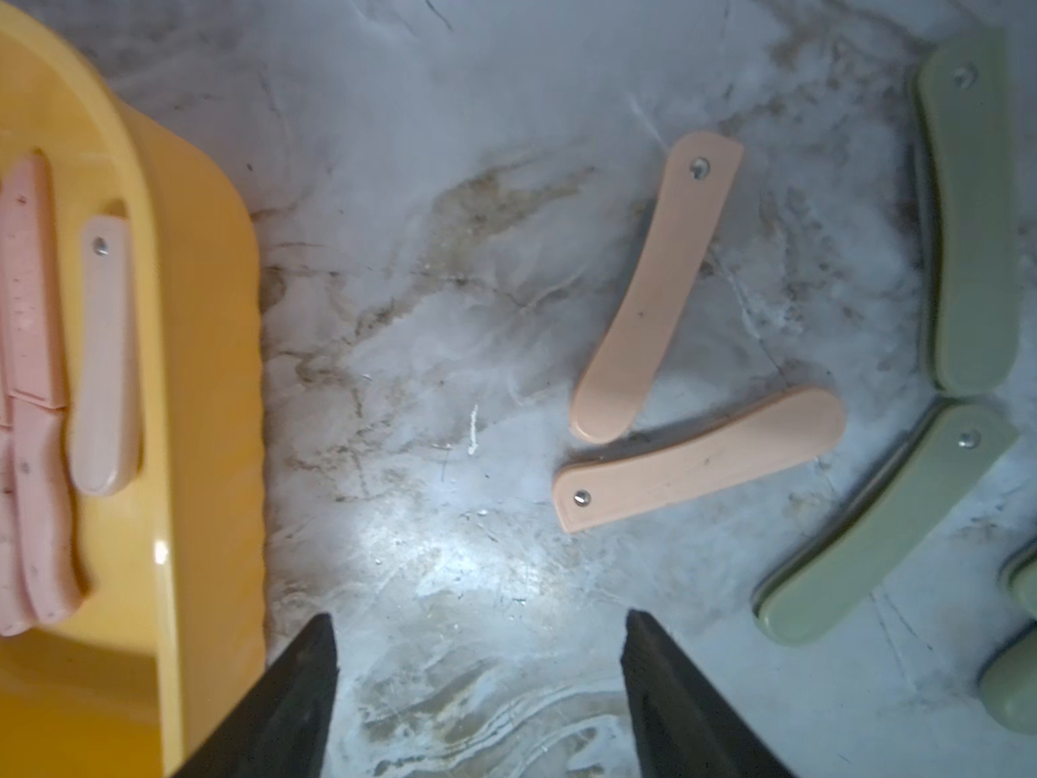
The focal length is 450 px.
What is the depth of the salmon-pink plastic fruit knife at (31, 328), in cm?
16.3
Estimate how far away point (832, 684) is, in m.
0.170
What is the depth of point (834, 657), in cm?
16.8
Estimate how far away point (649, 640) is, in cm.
8.3
